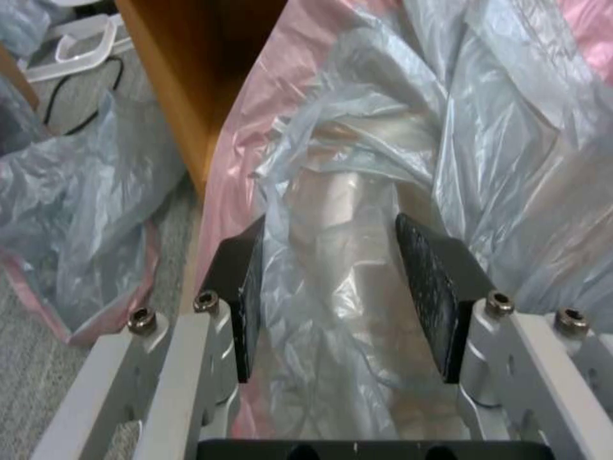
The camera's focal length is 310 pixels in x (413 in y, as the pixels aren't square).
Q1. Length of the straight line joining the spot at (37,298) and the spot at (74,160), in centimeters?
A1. 18.9 cm

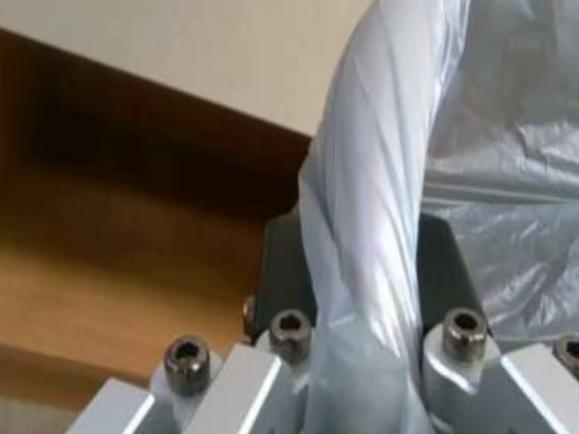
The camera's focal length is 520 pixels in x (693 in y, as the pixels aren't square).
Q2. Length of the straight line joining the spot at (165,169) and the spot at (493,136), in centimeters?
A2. 51.9 cm

